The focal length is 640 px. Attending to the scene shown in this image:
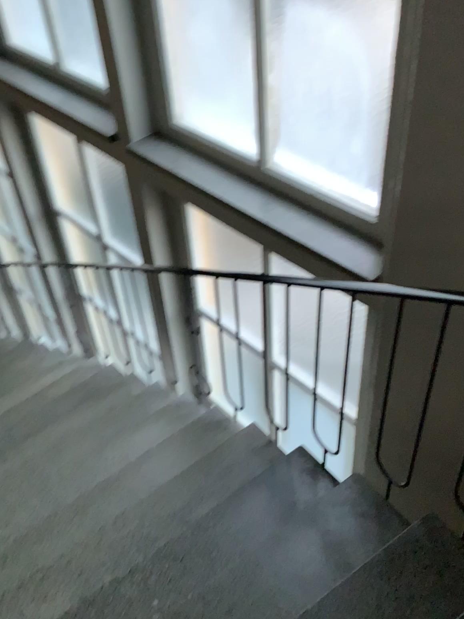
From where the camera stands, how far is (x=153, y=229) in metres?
3.57

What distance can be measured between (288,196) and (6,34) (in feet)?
8.24

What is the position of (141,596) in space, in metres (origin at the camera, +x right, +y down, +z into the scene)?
(-0.31, 0.97, 2.21)

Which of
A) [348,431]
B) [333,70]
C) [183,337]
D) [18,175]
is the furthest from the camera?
[18,175]

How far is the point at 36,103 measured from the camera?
3902mm

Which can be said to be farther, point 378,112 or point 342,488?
point 342,488

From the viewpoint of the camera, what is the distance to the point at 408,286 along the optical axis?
212 centimetres

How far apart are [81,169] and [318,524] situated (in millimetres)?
3118

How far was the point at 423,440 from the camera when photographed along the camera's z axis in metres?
2.49

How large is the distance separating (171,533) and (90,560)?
1.09 feet

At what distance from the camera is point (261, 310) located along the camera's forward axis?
342cm

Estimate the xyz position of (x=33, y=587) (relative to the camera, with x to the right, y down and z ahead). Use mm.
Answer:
(-752, 1051, 2481)

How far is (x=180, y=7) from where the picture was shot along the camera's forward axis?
2677 millimetres

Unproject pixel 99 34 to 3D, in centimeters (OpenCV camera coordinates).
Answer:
(-59, -123, 283)

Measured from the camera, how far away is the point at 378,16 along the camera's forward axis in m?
1.98

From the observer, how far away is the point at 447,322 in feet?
6.69

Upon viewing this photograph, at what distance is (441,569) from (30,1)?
138 inches

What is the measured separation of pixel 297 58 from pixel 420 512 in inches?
74.7

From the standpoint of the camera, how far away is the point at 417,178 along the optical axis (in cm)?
187

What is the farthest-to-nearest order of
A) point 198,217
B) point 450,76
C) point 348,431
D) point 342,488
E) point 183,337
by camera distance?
point 183,337 → point 198,217 → point 348,431 → point 342,488 → point 450,76

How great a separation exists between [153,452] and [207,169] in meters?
1.37

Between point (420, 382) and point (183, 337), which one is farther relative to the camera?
point (183, 337)

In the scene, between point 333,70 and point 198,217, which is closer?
point 333,70
